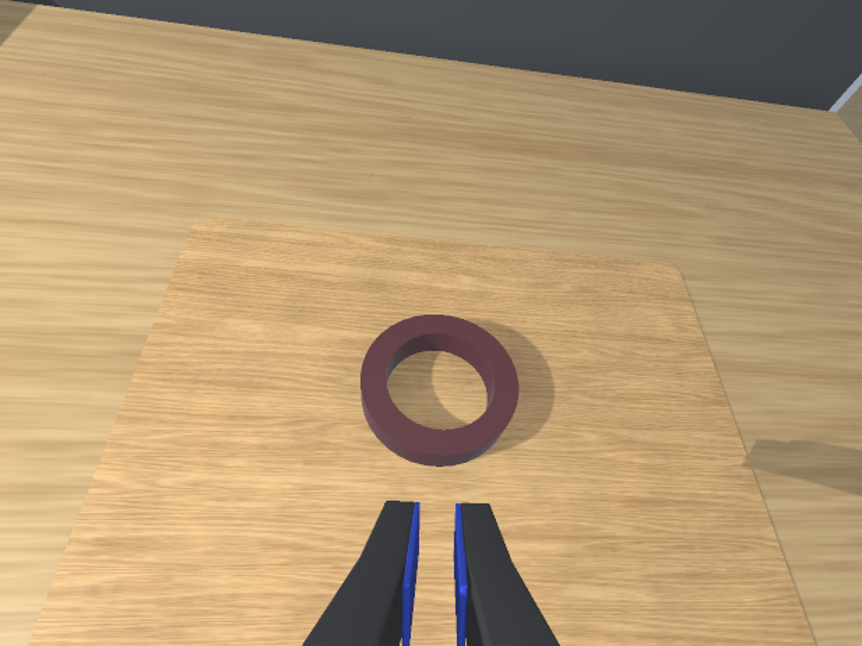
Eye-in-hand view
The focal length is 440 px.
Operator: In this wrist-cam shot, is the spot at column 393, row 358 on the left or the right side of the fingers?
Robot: With respect to the fingers, the spot at column 393, row 358 is located on the left.
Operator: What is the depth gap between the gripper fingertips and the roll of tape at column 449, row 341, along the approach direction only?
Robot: Only counting the approach direction, the roll of tape at column 449, row 341 is forward of the fingertip plane by 21.5cm.
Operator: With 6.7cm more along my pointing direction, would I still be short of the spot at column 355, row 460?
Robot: yep
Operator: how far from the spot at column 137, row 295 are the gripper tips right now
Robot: Straight-line range from the fingertips to the spot at column 137, row 295: 32.8cm.
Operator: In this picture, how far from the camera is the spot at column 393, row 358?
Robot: The z-distance from the camera to the spot at column 393, row 358 is 31.1cm.
